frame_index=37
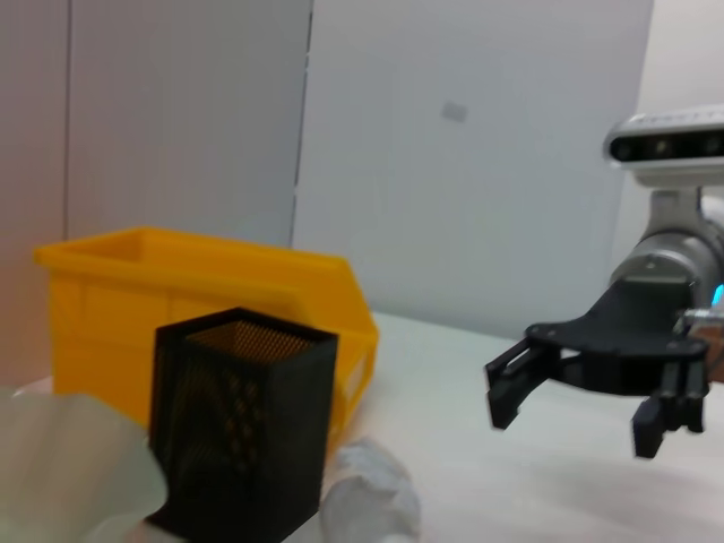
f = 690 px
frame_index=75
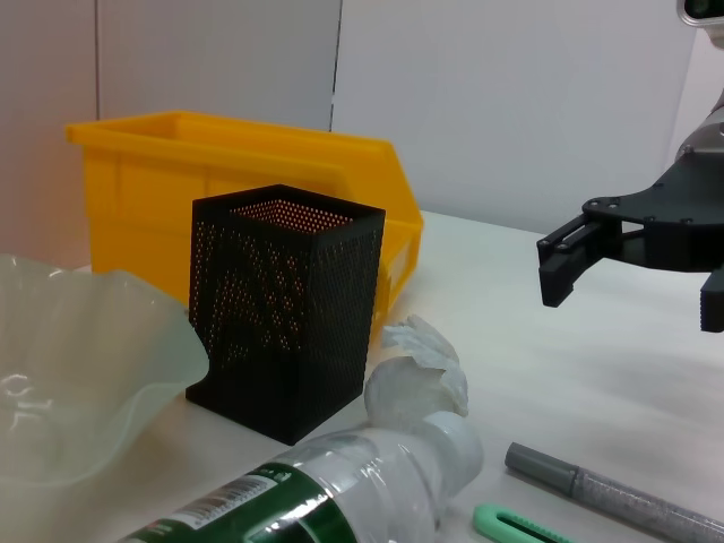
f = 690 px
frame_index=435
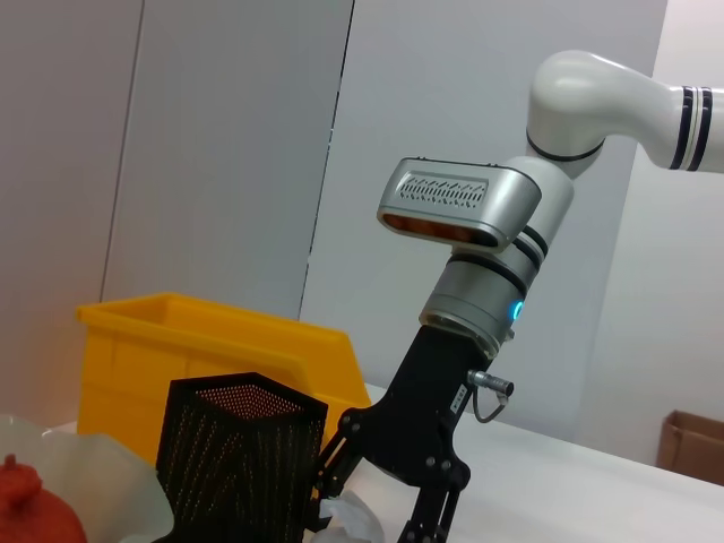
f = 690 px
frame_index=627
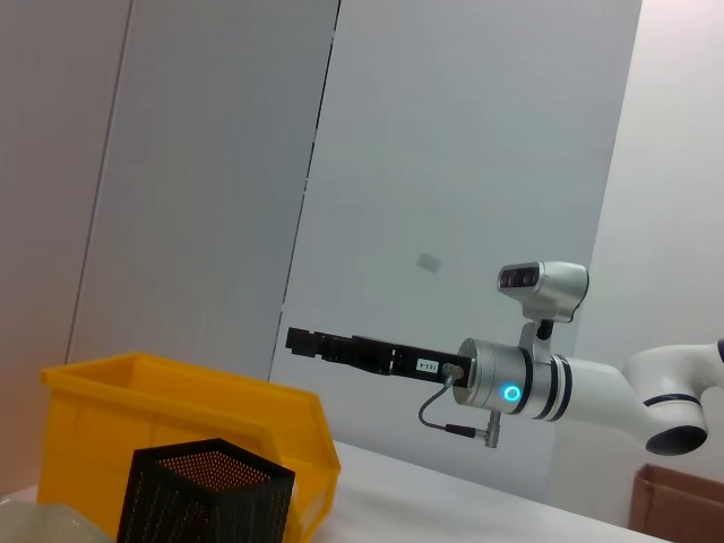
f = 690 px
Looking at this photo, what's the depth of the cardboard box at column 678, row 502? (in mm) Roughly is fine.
about 2408 millimeters
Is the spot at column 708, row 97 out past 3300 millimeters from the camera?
no
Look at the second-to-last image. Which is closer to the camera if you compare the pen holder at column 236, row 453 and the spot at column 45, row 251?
the pen holder at column 236, row 453
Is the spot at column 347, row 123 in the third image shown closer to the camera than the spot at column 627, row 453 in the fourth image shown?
yes
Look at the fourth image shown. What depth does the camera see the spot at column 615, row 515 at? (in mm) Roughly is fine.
about 2639 millimeters
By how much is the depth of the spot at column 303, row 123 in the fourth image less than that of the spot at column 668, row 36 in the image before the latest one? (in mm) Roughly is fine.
1429 millimeters
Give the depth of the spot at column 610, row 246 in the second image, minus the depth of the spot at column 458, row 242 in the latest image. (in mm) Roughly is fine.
-577 millimeters
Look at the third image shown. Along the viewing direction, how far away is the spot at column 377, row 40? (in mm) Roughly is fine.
about 944 millimeters
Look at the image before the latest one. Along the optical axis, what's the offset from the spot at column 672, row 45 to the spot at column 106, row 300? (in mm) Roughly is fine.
about -1740 millimeters
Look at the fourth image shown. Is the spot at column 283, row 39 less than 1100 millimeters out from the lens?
yes
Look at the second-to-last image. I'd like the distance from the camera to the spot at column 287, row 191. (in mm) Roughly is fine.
about 895 millimeters
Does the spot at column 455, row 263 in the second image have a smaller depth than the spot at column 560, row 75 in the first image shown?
yes
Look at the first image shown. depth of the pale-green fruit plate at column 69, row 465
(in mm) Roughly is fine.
about 362 millimeters
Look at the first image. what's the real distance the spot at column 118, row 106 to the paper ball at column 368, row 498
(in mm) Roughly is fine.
about 402 millimeters
